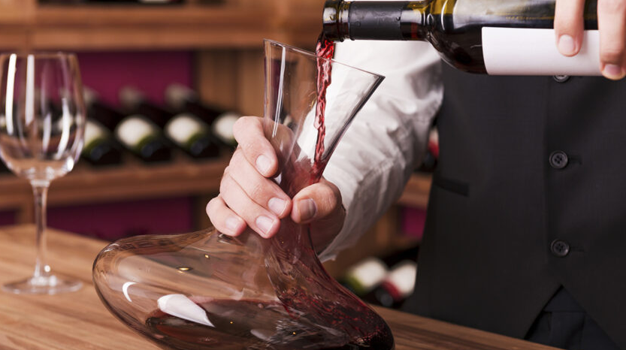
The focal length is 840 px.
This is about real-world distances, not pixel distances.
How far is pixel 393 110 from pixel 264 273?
1.57ft

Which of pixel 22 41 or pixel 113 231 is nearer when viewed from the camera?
pixel 22 41

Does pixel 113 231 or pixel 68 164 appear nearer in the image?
pixel 68 164

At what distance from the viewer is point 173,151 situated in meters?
2.25

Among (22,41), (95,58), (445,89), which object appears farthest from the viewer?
(95,58)

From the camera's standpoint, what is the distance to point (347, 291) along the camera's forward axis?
0.62m

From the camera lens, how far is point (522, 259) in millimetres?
998

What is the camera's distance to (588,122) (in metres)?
0.94

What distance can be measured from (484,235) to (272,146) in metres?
0.53

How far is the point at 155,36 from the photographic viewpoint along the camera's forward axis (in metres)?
2.10

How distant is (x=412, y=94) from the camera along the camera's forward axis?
1066 mm

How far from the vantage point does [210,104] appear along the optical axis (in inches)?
97.4

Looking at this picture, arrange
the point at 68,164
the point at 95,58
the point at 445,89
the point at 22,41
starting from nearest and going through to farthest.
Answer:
the point at 68,164 < the point at 445,89 < the point at 22,41 < the point at 95,58

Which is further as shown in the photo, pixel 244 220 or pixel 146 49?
pixel 146 49

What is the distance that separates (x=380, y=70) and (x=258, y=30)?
1.26 metres

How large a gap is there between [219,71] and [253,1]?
258 millimetres

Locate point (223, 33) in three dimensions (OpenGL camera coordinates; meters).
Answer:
(-0.23, 0.37, -2.21)

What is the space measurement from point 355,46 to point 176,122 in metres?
1.17

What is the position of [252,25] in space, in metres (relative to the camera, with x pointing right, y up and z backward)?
(-0.16, 0.40, -2.24)

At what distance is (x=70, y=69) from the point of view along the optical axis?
2.93 feet

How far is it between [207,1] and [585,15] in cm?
201

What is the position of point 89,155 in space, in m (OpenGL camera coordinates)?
(-0.54, 0.05, -2.05)

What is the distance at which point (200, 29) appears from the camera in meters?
2.16
